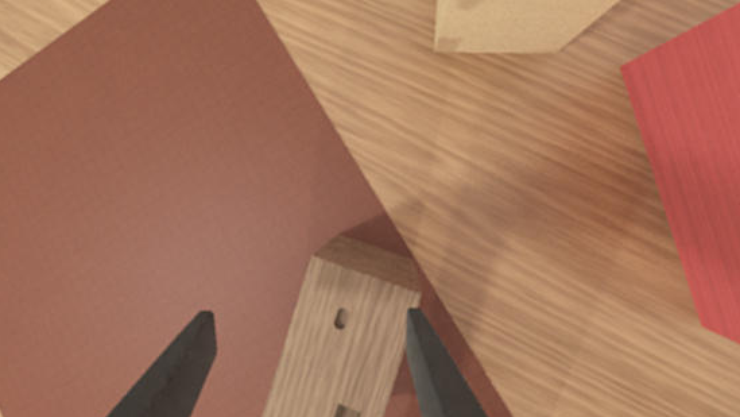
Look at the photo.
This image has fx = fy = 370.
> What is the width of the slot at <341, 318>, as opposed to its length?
Approximately 0.2 inches
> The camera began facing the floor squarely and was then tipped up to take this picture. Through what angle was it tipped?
Approximately 5 deg
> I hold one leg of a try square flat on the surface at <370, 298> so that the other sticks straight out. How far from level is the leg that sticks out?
Approximately 90 deg
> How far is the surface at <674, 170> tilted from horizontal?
Approximately 90 deg
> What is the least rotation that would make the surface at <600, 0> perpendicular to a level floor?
Approximately 0 deg
